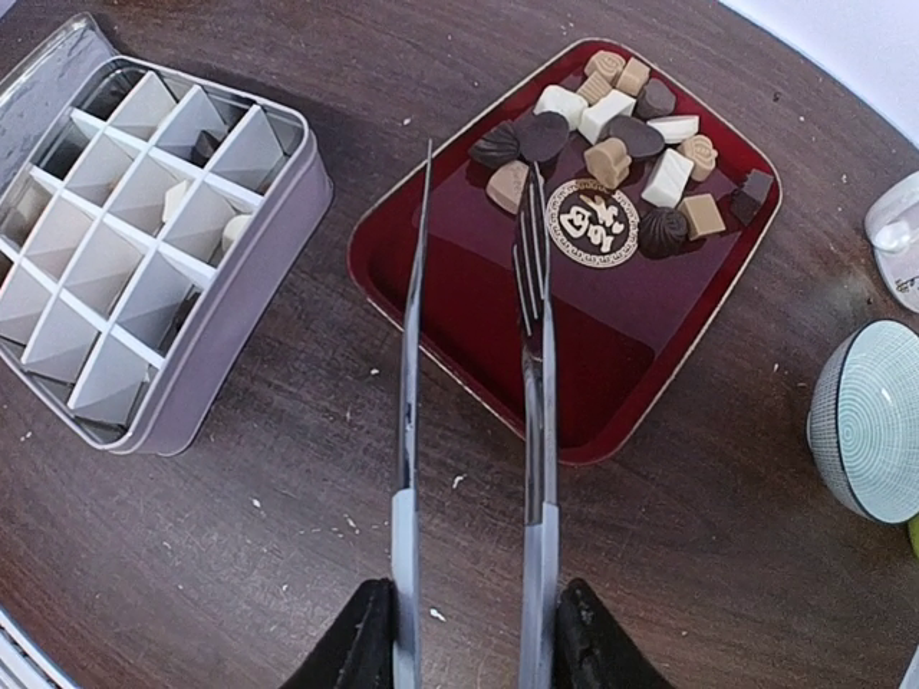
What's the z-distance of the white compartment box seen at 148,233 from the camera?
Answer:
Somewhere near 9.1 inches.
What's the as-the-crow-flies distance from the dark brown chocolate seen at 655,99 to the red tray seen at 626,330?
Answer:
My estimate is 6.0 inches.
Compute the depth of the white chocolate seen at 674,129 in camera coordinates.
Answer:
About 10.2 inches from the camera.
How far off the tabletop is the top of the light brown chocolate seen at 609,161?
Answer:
It reaches 1.1 inches.
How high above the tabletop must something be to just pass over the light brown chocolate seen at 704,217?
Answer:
Its top is 0.8 inches up.
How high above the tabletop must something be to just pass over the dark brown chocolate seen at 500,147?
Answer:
Its top is 1.1 inches up.
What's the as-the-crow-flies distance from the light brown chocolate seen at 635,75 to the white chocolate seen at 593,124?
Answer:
About 2.2 inches.
